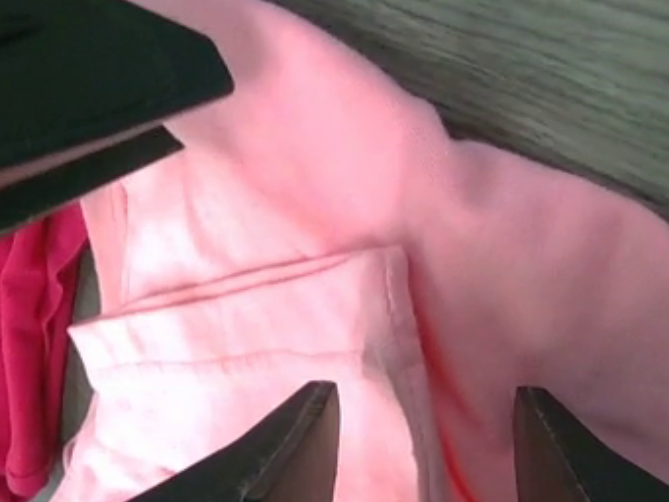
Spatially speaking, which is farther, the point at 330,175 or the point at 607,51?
the point at 330,175

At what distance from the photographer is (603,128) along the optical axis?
12.8 centimetres

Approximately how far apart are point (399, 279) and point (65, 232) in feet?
0.568

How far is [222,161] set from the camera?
0.199 m

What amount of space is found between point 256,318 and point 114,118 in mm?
62

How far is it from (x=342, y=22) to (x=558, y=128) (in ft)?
0.201

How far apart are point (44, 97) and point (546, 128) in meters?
0.090

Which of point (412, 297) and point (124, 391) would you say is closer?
point (412, 297)

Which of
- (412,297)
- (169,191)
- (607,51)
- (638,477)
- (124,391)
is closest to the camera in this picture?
(638,477)

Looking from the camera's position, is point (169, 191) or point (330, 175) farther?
point (169, 191)

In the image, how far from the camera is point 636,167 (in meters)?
0.124

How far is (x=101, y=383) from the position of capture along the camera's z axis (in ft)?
0.846

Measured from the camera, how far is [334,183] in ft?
0.550

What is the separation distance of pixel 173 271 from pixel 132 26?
0.282ft

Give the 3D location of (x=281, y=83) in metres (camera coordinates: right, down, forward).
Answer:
(-0.011, -0.036, 0.172)

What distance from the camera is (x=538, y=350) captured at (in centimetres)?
13.8

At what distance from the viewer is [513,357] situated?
0.467 feet

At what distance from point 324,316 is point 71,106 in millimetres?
65

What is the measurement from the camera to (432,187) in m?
0.147

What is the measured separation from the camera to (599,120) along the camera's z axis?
0.128 meters

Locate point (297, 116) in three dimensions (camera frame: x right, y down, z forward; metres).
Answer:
(-0.008, -0.029, 0.171)

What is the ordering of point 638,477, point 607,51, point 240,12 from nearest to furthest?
point 638,477 → point 607,51 → point 240,12

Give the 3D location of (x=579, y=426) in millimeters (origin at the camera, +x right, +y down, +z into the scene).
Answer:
(37, 26, 110)
